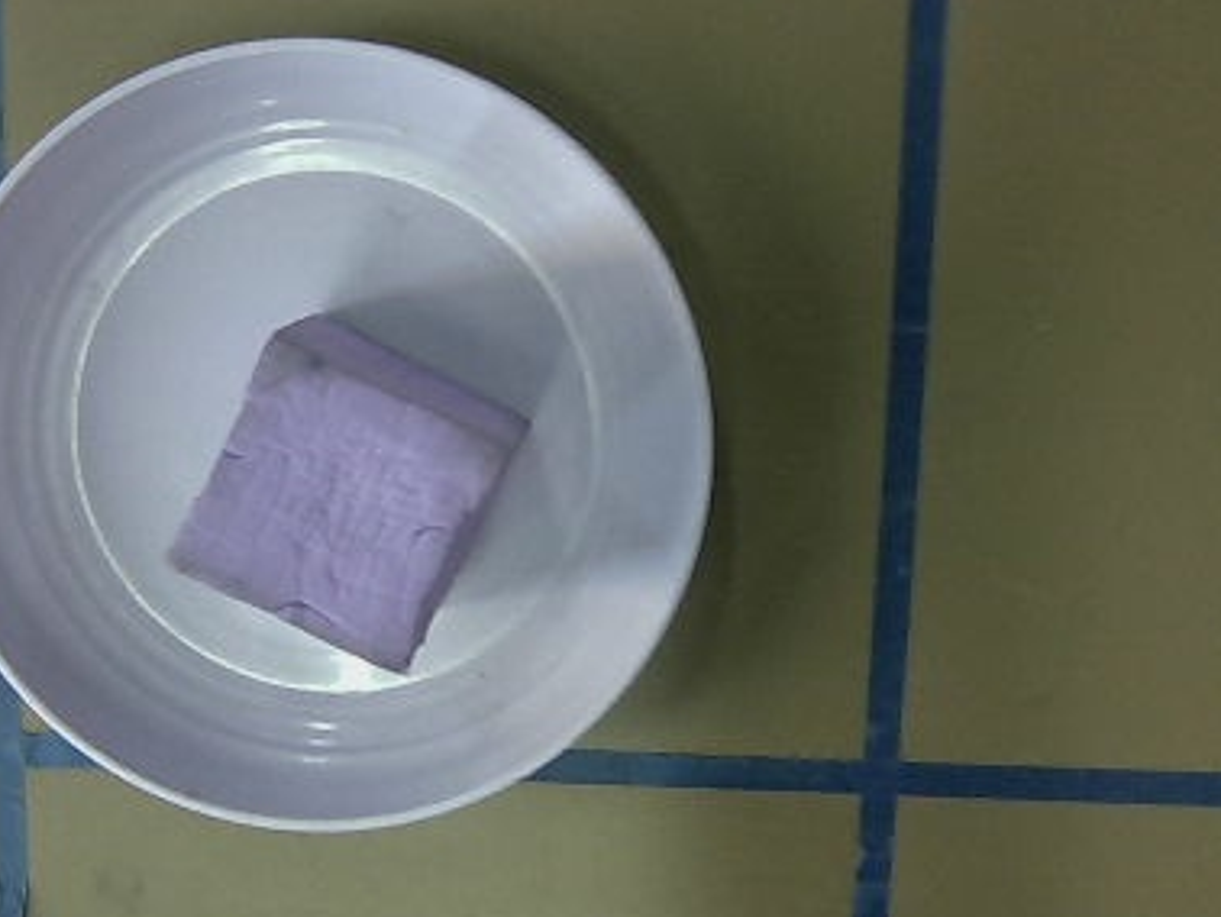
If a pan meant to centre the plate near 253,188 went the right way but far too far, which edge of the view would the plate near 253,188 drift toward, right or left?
right

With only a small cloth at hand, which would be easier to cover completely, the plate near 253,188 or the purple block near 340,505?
the purple block

